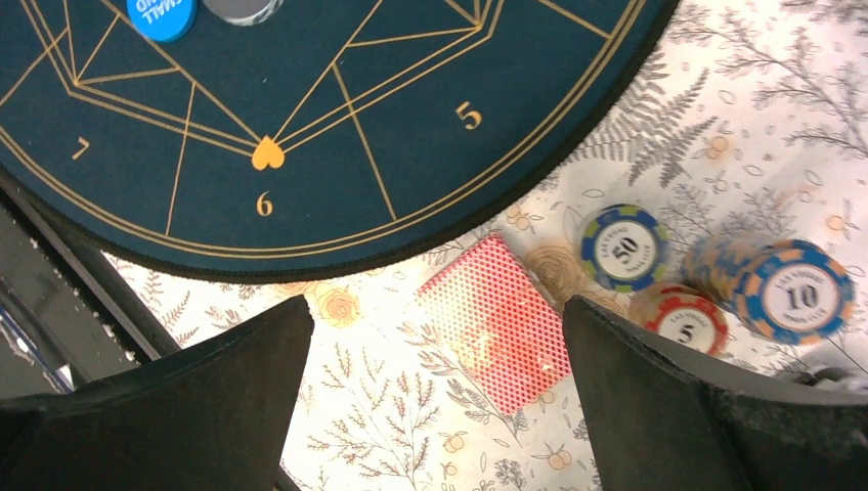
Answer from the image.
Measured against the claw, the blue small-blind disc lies left.
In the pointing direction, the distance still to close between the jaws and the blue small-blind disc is 225 mm.
